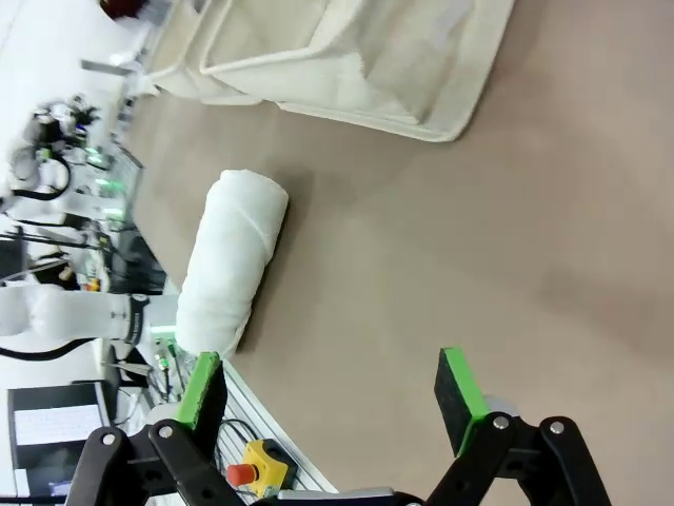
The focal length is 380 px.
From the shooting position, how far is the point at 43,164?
72.3cm

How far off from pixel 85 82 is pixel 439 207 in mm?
5169

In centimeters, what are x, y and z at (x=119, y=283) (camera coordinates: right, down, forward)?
(-117.7, 11.9, 182.6)

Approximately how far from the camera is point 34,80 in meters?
3.092

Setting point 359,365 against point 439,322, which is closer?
point 439,322

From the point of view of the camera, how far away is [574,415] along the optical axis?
0.611 ft

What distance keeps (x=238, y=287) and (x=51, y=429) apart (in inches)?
39.91

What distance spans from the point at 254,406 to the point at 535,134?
0.628m

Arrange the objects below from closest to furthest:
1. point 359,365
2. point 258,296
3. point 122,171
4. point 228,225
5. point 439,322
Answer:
point 439,322, point 359,365, point 228,225, point 258,296, point 122,171

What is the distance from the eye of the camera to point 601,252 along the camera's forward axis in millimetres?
188

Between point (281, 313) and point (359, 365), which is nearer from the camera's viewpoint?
point (359, 365)

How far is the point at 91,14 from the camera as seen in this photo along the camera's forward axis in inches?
140.86

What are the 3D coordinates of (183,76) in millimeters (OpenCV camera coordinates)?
(-200, -239, 428)

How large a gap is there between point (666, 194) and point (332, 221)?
0.279 meters

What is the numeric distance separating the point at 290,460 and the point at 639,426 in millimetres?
532

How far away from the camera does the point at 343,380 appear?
323 mm

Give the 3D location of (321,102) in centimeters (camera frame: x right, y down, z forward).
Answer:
(-1.4, -13.1, 29.9)

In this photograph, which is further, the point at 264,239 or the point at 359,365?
the point at 264,239

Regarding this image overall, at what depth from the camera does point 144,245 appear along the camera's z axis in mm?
1884

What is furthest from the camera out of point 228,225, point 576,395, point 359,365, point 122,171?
point 122,171

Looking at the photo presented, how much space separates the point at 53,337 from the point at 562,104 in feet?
2.940

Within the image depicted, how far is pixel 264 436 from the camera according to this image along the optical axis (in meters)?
0.624

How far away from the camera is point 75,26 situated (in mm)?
3418
